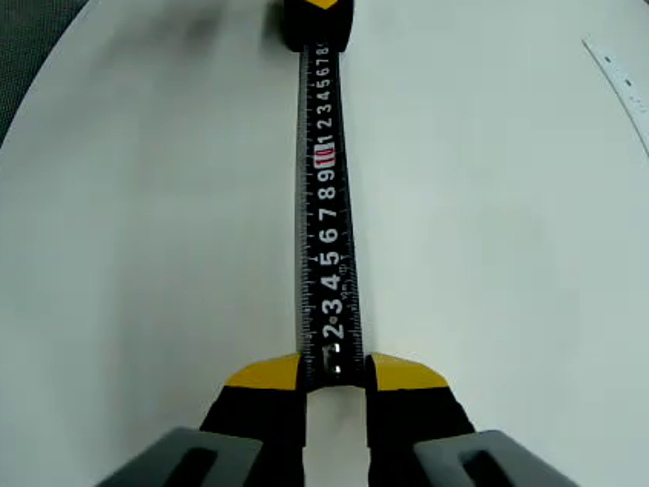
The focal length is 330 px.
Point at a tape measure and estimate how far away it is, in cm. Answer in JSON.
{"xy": [332, 354], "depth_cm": 11.2}
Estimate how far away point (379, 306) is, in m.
0.137
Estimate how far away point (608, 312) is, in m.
0.136
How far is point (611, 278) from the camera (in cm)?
14.4
